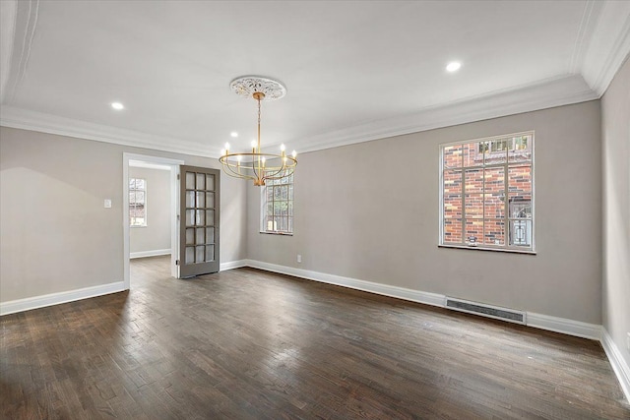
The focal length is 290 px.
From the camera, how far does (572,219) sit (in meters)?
3.06

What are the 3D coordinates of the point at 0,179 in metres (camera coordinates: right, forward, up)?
(-4.09, 3.71, 0.40)

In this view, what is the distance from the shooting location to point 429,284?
13.2 ft

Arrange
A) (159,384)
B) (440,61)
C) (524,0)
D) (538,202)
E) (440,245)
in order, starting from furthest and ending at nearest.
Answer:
(440,245) → (538,202) → (440,61) → (159,384) → (524,0)

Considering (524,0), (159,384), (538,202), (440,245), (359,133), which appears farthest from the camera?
(359,133)

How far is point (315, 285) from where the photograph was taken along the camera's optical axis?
5.02m

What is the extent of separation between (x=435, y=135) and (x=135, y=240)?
8215mm

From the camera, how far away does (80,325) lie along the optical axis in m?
3.34

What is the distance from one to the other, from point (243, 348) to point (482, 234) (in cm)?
317

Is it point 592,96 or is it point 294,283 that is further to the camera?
point 294,283

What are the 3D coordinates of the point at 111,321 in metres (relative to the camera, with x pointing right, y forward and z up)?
(-2.45, 3.45, -1.34)

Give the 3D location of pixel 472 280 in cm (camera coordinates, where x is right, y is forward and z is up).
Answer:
(203, 366, -91)

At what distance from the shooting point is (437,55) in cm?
253

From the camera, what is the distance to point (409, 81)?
9.91 feet

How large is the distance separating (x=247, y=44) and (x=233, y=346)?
2748 millimetres

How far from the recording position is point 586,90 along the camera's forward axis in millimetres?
2941

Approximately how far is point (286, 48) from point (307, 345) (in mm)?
2736

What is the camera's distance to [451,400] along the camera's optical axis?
2018mm

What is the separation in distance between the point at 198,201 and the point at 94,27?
13.1ft

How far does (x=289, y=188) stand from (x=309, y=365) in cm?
400

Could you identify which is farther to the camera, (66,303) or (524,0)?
(66,303)

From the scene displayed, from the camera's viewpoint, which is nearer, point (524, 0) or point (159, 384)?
point (524, 0)

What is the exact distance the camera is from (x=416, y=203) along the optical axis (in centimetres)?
412
